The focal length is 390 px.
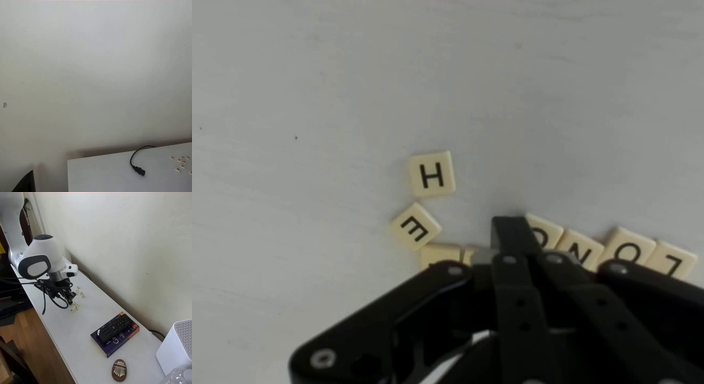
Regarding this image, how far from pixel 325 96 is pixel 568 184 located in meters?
0.110

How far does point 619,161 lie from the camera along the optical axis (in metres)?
0.163

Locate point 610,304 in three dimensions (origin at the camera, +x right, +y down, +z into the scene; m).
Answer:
(0.040, 0.028, 0.098)

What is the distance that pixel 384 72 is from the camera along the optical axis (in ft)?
0.522

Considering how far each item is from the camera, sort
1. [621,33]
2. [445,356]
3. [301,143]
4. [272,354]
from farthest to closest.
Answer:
[272,354], [301,143], [621,33], [445,356]

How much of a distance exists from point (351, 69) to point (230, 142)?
0.069m

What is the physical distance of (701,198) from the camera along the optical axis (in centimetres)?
16.6

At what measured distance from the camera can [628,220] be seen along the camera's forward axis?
0.173m

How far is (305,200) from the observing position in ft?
0.610

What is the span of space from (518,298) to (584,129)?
8.8cm

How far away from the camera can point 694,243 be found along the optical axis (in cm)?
17.3

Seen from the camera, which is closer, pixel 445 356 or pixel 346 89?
pixel 445 356

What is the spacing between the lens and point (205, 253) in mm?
205

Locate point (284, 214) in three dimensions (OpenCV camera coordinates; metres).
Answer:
(-0.080, 0.011, 0.190)

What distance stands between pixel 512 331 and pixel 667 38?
0.124 meters

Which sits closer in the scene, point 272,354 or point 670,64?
point 670,64

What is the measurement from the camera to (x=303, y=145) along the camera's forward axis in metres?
0.175

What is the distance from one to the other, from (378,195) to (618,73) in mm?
112

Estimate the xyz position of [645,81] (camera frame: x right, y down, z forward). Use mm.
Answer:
(75, -42, 151)

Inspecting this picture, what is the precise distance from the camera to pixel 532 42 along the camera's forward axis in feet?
0.491

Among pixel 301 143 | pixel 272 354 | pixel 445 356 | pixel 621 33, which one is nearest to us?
pixel 445 356

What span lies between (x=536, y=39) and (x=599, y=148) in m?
0.051
